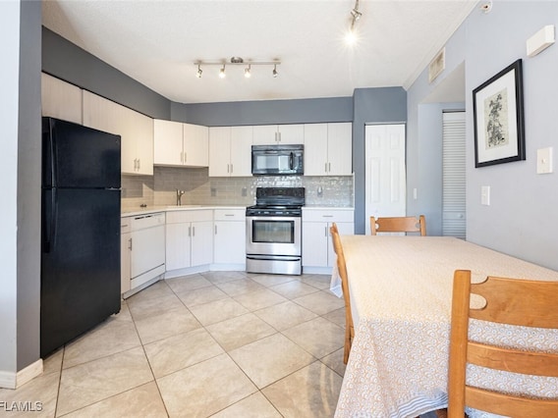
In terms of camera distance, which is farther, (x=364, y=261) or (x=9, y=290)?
(x=9, y=290)

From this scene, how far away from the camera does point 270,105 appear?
388 centimetres

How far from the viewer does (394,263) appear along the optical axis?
1.19 meters

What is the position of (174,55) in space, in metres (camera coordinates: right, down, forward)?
(-1.05, -1.55, 2.66)

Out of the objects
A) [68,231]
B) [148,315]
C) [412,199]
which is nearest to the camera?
[68,231]

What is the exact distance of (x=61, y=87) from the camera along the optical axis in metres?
2.38

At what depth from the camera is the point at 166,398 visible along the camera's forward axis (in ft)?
4.71

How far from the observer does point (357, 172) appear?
3.43 m

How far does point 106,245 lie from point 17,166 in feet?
2.93

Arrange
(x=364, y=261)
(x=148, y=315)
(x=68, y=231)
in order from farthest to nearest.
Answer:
(x=148, y=315)
(x=68, y=231)
(x=364, y=261)

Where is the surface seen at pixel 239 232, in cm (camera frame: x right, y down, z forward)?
(-56, 33, 373)

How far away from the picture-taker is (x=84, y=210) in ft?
6.63

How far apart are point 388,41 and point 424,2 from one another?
486 millimetres

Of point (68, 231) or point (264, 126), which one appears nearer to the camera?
point (68, 231)

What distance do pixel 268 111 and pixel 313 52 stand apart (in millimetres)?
1448

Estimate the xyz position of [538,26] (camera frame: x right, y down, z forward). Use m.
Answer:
(1.26, -0.89, 1.21)

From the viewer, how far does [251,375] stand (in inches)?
63.3

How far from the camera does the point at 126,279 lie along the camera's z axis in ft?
9.03

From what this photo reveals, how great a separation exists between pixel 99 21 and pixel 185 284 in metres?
2.71

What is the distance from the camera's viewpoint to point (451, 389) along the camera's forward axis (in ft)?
2.13

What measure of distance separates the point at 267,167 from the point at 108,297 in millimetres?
2439

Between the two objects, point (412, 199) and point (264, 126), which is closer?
point (412, 199)

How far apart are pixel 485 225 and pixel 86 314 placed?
2.96m
